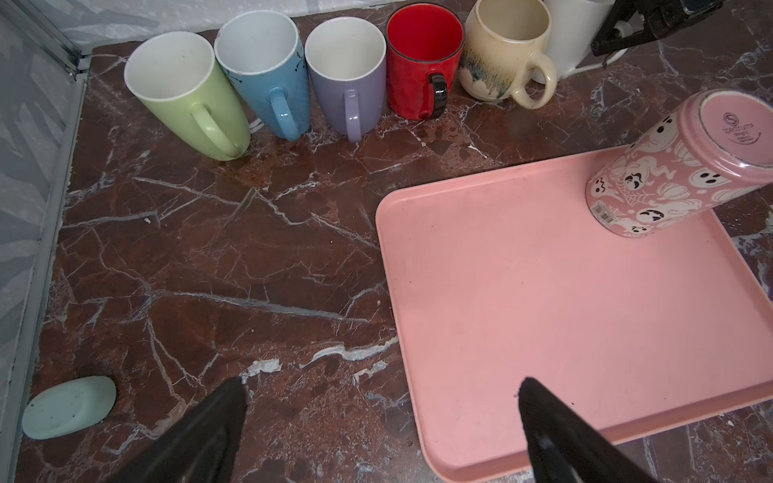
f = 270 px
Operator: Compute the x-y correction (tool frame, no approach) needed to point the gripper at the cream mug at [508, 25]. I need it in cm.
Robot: right 15 cm; up 16 cm
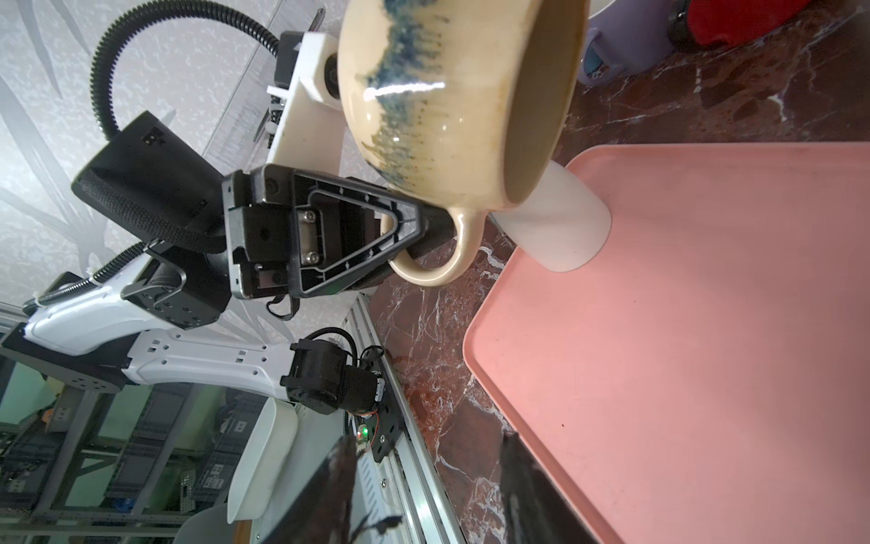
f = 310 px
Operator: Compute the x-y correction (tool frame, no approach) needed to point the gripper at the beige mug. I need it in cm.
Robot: right 1 cm; up 10 cm
